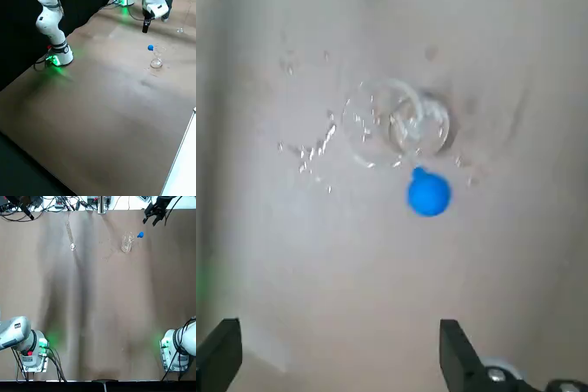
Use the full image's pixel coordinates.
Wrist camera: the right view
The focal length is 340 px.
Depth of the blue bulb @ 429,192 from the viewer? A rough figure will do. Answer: Around 249mm.
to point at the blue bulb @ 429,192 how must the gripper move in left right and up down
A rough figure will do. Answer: I'd say 58mm to the right and 52mm up.
